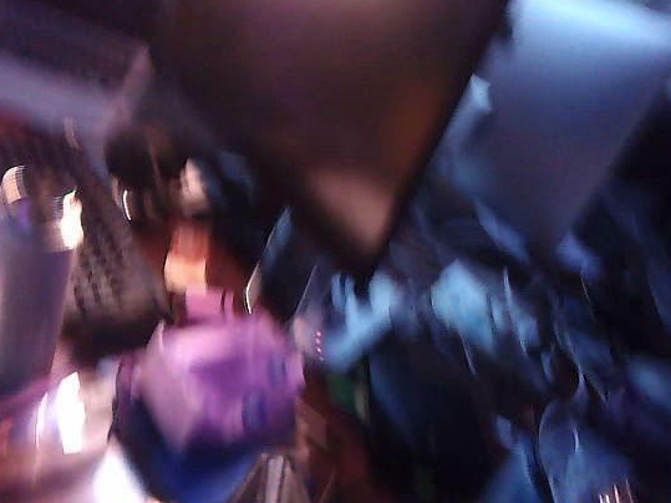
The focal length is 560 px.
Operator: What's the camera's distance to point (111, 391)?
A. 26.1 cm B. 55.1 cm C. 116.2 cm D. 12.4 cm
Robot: B
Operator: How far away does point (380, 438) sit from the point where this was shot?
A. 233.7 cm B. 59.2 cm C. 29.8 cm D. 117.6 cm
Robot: B
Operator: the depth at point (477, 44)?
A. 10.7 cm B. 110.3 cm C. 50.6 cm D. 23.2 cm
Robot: C
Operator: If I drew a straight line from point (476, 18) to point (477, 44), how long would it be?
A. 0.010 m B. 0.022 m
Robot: B
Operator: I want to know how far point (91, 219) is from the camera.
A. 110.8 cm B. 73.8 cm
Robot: B
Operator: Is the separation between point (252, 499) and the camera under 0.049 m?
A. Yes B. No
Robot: B
